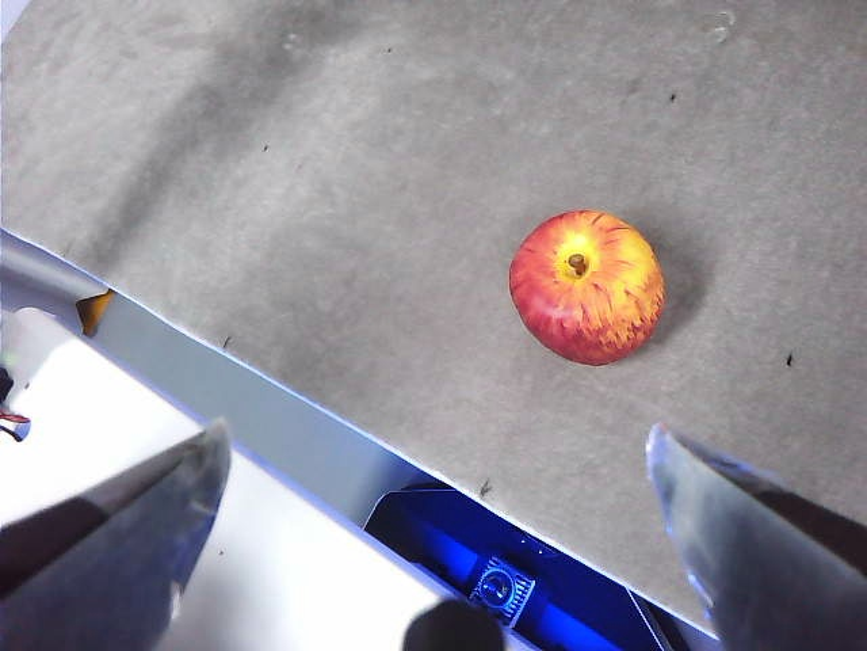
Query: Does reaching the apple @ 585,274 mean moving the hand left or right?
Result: right
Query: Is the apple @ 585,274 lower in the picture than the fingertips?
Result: no
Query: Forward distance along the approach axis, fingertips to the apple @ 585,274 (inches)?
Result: 6.0 inches
